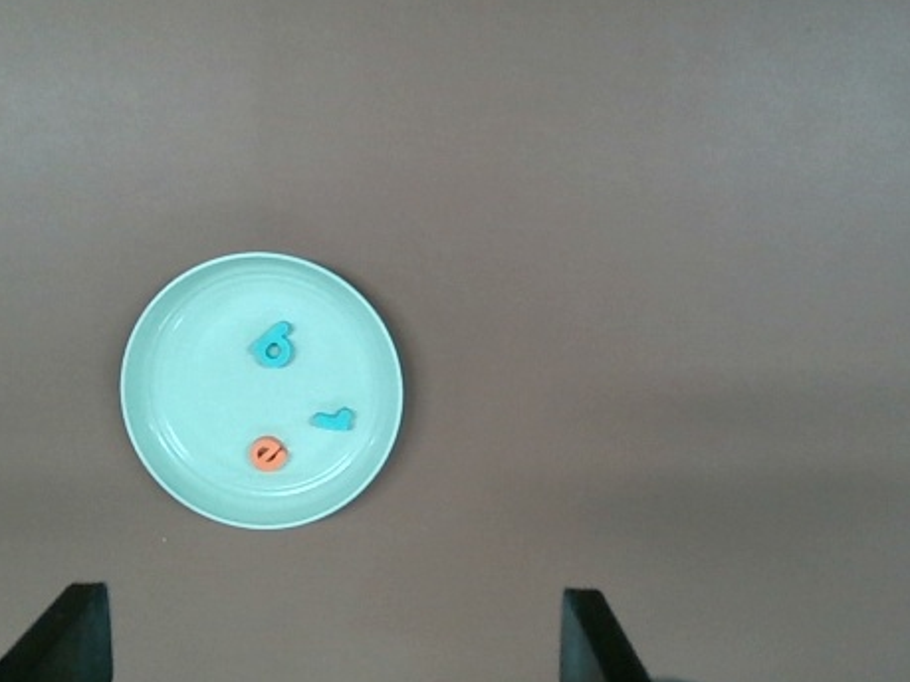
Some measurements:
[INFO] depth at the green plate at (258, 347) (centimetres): 54.9
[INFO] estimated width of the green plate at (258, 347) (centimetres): 19.9
